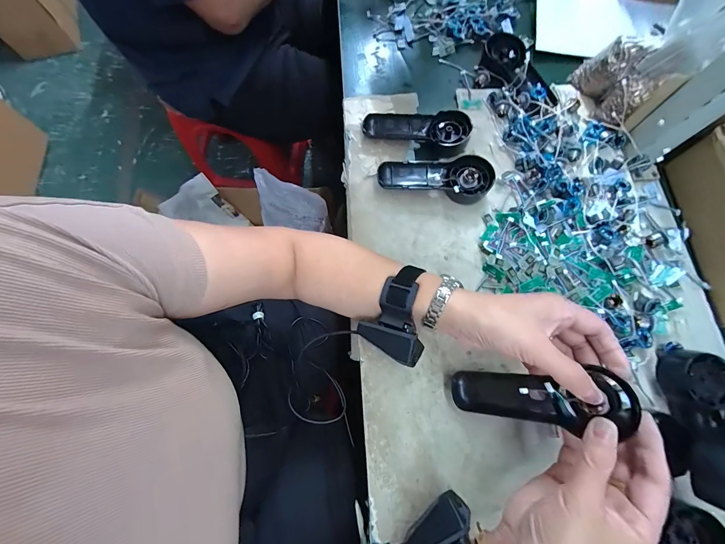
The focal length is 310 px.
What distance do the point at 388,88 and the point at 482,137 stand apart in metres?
0.178

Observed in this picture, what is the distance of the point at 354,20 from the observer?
1.777 ft

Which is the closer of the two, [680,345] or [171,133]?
[680,345]

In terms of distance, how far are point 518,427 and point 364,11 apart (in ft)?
2.257

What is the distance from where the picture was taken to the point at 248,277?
31.7cm

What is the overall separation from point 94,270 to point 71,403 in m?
0.071

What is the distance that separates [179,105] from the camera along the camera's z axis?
2.418 ft

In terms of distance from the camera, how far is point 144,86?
1401 millimetres

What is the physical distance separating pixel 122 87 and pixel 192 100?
1.101 metres

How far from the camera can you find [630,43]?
0.408 metres

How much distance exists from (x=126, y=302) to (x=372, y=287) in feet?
0.661

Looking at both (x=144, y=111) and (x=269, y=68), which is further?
(x=144, y=111)

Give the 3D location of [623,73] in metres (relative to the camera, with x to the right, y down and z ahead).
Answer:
(0.363, -0.275, 0.424)

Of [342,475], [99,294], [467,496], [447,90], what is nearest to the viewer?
[99,294]

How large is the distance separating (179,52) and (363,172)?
498mm

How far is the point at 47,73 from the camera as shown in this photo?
4.684 feet

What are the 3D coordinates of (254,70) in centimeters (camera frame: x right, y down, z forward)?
(-24.1, -45.1, 68.8)

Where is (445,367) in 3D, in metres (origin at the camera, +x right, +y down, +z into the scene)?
(0.099, 0.113, 0.363)

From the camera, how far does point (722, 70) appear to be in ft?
1.091

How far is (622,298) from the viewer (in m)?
0.379

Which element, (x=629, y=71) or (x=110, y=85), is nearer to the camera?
(x=629, y=71)

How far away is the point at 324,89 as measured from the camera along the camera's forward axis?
0.767m

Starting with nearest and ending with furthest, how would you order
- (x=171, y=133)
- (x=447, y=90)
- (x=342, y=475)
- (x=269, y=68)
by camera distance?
(x=342, y=475) < (x=447, y=90) < (x=269, y=68) < (x=171, y=133)
